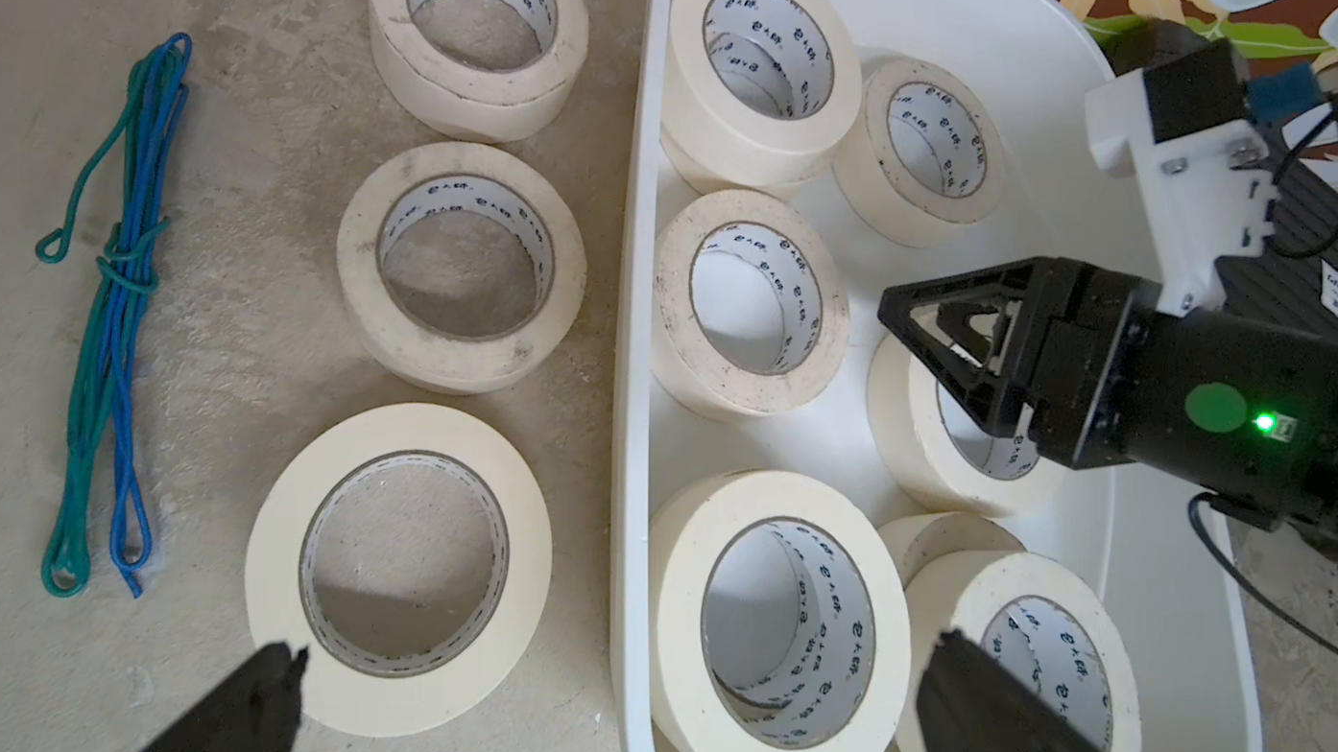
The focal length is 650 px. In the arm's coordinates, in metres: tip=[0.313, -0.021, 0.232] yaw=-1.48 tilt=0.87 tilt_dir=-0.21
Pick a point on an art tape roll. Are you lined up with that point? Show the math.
Art tape roll: pixel (372, 694)
Going straight down, the gripper lands at: (463, 605)
Gap right in the image ≈ -0.034 m
Gap up in the image ≈ -0.027 m
Image right, in the arm's axes = (cos(yaw), sin(yaw)) = (cos(-1.48), sin(-1.48)) = (0.091, -0.996)
Image up, in the arm's axes = (-sin(yaw), cos(yaw)) = (0.996, 0.091)
Move = gap right · image right + gap up · image up = -0.034 · (0.091, -0.996) + (-0.027) · (0.996, 0.091) = (-0.030, 0.031) m
Target = tip + move = (0.313, -0.021) + (-0.030, 0.031) = (0.283, 0.010) m
Length of the move = √((-0.030)² + 0.031²) = 0.043 m
Lined up (within 0.02 m)? 0.043 ≥ 0.02, so no
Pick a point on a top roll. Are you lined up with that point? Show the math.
Top roll: pixel (762, 71)
Going straight down, the gripper lands at: (463, 605)
Gap right in the image ≈ 0.158 m
Gap up in the image ≈ 0.291 m
Image right, in the arm's axes = (cos(yaw), sin(yaw)) = (cos(-1.48), sin(-1.48)) = (0.091, -0.996)
Image up, in the arm's axes = (-sin(yaw), cos(yaw)) = (0.996, 0.091)
Move = gap right · image right + gap up · image up = 0.158 · (0.091, -0.996) + 0.291 · (0.996, 0.091) = (0.304, -0.131) m
Target = tip + move = (0.313, -0.021) + (0.304, -0.131) = (0.617, -0.152) m
Length of the move = √(0.304² + (-0.131)²) = 0.331 m
Lined up (within 0.02 m)? 0.331 ≥ 0.02, so no
